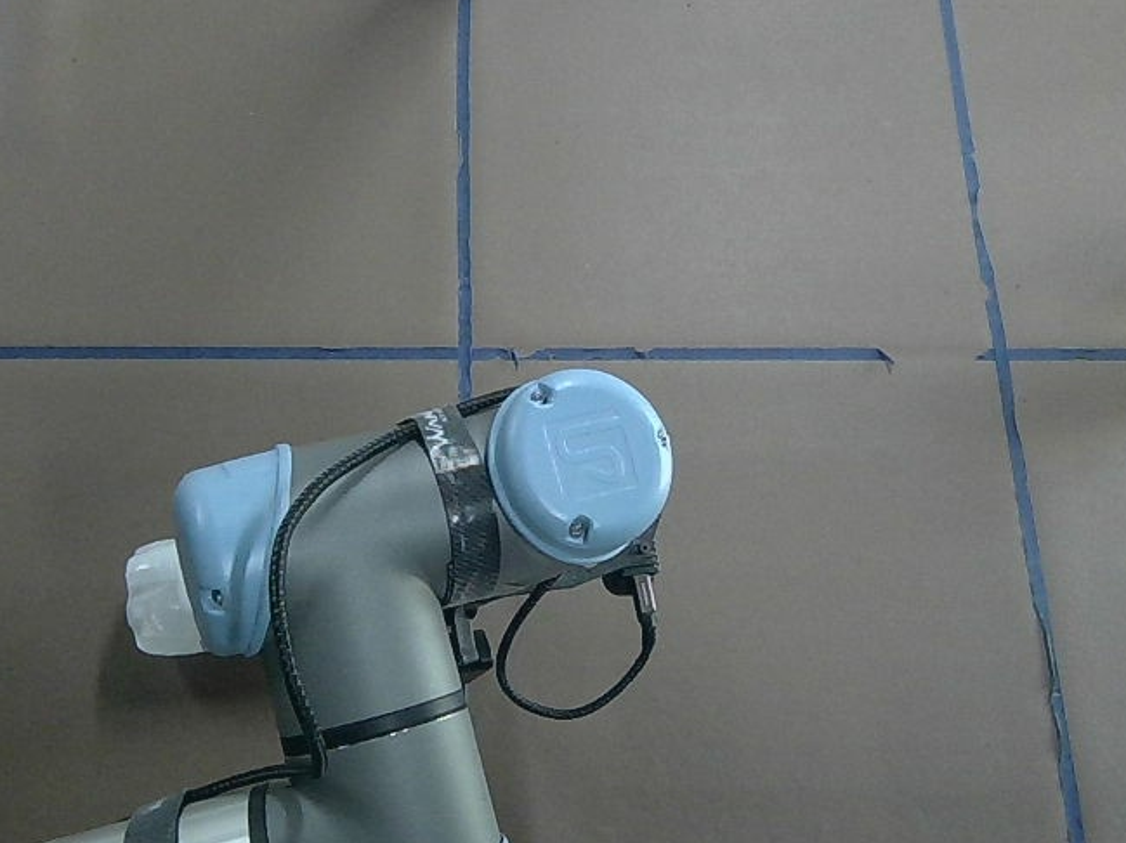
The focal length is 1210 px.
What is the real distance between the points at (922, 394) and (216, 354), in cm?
52.1
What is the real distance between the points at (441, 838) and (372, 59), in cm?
73.0
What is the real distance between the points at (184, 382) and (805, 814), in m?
0.528
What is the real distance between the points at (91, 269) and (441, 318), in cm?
27.3
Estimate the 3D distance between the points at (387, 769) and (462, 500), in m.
0.106
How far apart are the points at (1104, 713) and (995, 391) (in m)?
0.242
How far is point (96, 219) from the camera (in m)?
0.936
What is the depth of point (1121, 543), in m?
0.850
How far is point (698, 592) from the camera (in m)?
0.834
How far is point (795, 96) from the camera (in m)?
0.982
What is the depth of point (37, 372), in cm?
89.0
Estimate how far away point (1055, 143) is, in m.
0.967
